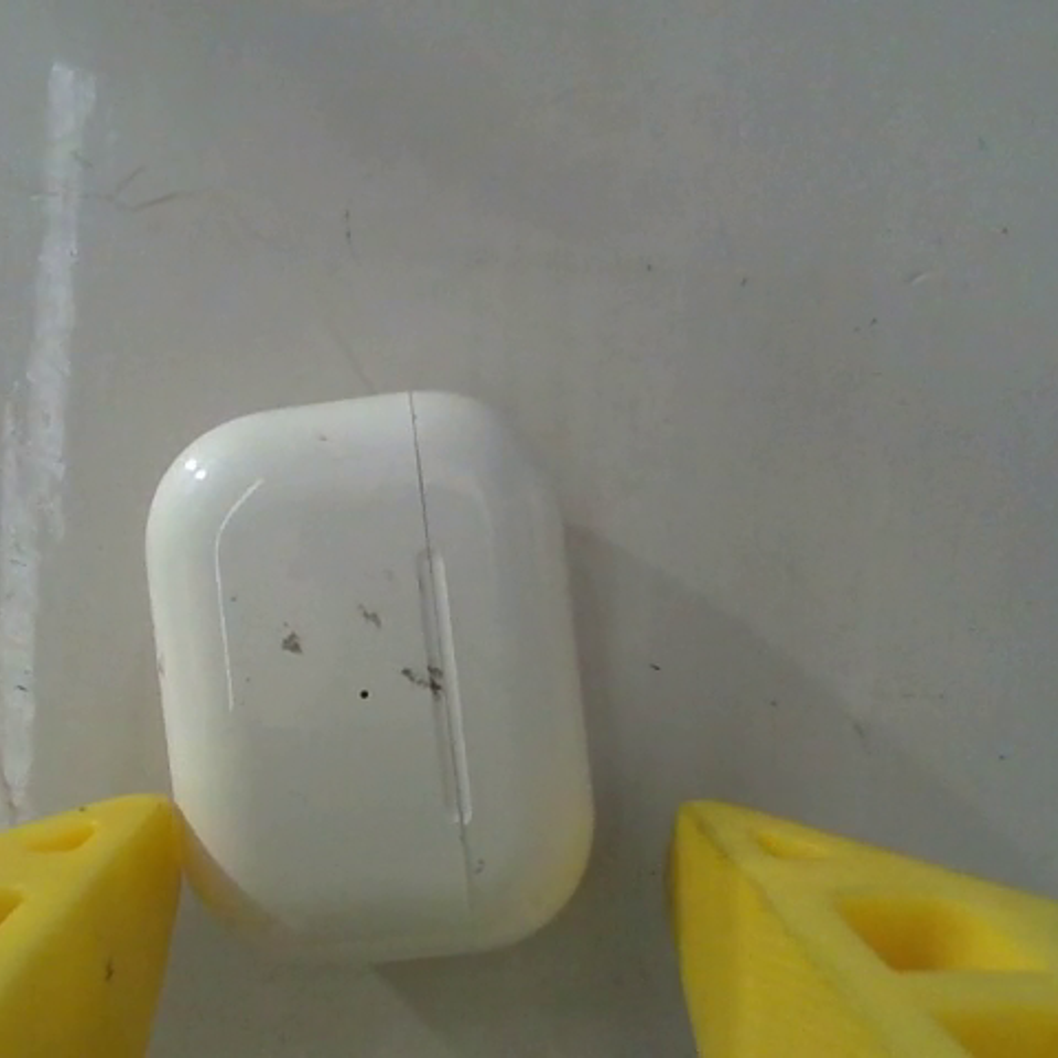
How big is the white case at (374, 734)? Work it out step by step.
Physical span ≈ 5.8 cm
Edge pixels: (338, 402), (399, 956)
Apparent span = √((399 - 338)² + (956 - 402)²) = 557 px
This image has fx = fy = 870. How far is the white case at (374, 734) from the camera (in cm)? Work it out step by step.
Depth = focal length · physical span / apparent span = 870 · 5.8 / 557 = 9.1 cm
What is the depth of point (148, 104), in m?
0.105
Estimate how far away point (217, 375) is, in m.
0.105
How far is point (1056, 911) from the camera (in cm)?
6.6
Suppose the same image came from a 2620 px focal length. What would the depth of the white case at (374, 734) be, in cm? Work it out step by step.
Depth = focal length · physical span / apparent span = 2620 · 5.8 / 557 = 27.3 cm
